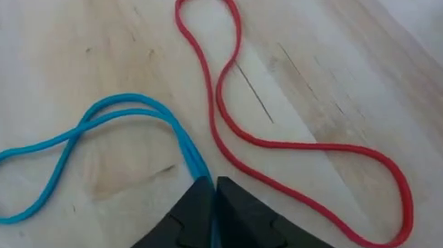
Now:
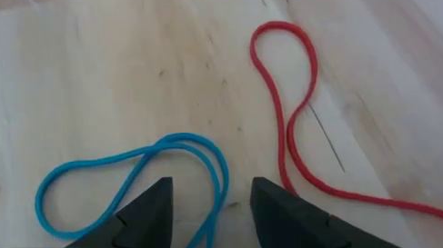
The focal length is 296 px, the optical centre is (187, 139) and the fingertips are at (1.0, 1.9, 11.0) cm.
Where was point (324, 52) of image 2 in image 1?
[248, 12]
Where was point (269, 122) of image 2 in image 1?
[198, 85]
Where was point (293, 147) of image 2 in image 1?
[222, 107]
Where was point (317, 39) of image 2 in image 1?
[241, 0]
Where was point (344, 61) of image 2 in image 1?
[269, 16]
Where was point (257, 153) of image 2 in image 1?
[189, 115]
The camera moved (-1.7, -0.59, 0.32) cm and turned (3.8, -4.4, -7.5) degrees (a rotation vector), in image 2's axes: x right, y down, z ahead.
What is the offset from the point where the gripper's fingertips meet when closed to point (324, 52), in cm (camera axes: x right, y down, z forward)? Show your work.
Same point in image 1: (248, 12)
Lens distortion: small
Without the rotation = (248, 12) rotated by (-3.8, 4.4, 7.5) degrees = (285, 43)
Parallax in x = 285 - 324 = -39 px
Pixels from centre = 285 - 187 = 98 px
Depth = (focal length * move right - pixels from centre * move ahead) / parallax = (296 * (-1.7) - 98 * 0.32) / (-39) = (-503.2 - 31.36) / (-39) = -534.56 / (-39) = 13.7 cm
Right of the camera = (x - centre x) * depth / focal length = (324 - 187) * 13.7 / 296 = 6.3 cm
Down from the camera = (y - centre y) * depth / focal length = (52 - 139) * 13.7 / 296 = -4.0 cm
Offset = (right, down, depth) - fingertips = (6.3, -4.0, 13.7) - (1.0, 1.9, 11.0) = (5.3, -5.9, 2.7) cm
If I closed now, would that point be between the fingertips? no
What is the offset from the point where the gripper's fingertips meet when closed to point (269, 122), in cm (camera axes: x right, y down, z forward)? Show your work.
Same point in image 1: (198, 85)
Lens distortion: small
Without the rotation = (198, 85) rotated by (-3.8, 4.4, 7.5) degrees = (226, 108)
Parallax in x = 226 - 269 = -43 px
Pixels from centre = 226 - 187 = 39 px
Depth = (focal length * move right - pixels from centre * move ahead) / parallax = (296 * (-1.7) - 39 * 0.32) / (-43) = (-503.2 - 12.48) / (-43) = -515.68 / (-43) = 12.0 cm
Right of the camera = (x - centre x) * depth / focal length = (269 - 187) * 12.0 / 296 = 3.3 cm
Down from the camera = (y - centre y) * depth / focal length = (122 - 139) * 12.0 / 296 = -0.7 cm
Offset = (right, down, depth) - fingertips = (3.3, -0.7, 12.0) - (1.0, 1.9, 11.0) = (2.3, -2.6, 1.0) cm
If I closed now, would that point be between the fingertips? no
